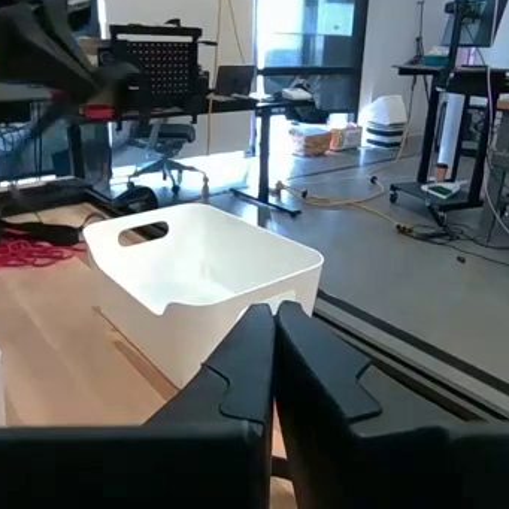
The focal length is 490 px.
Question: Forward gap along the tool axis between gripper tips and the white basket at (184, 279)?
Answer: 37.6 cm from the fingertips.

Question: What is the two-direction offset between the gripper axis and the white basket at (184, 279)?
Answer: The gripper should go 6.2 cm left and 16.2 cm down.

